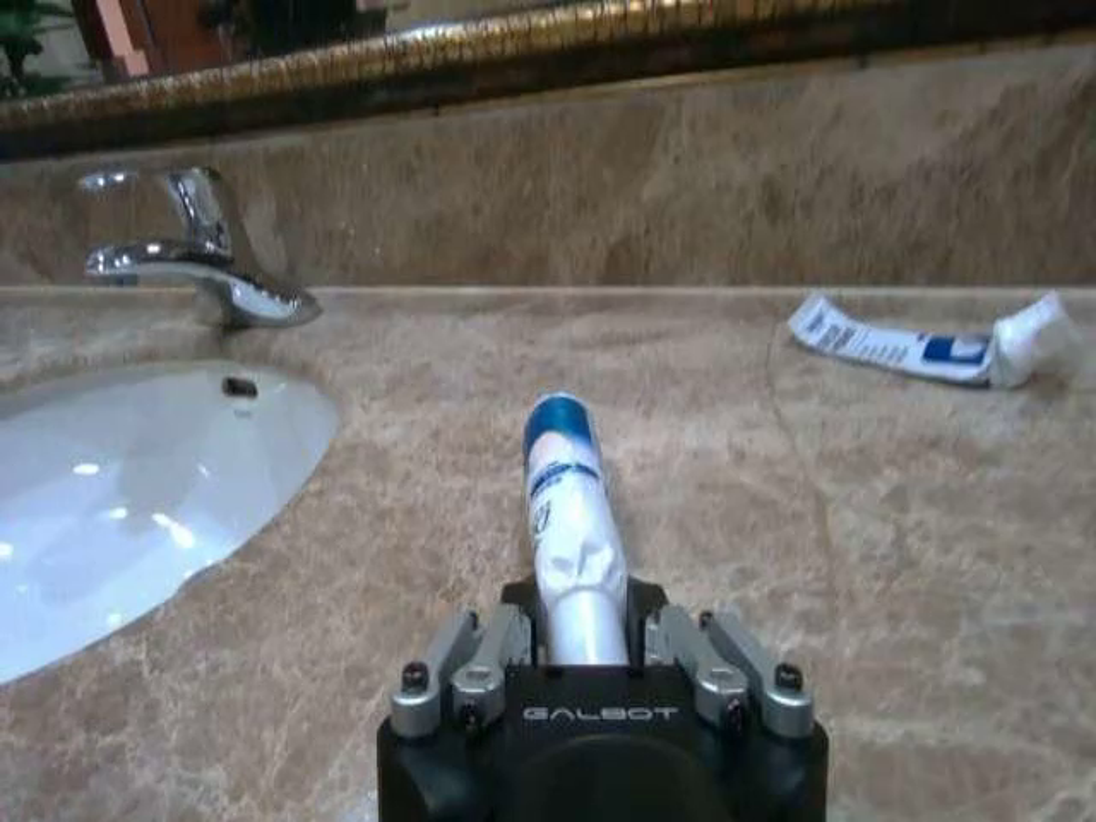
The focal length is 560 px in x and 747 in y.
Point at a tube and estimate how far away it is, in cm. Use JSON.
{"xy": [567, 504], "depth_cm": 21.9}
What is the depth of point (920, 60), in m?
0.38
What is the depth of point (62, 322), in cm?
69.4
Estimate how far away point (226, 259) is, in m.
0.52
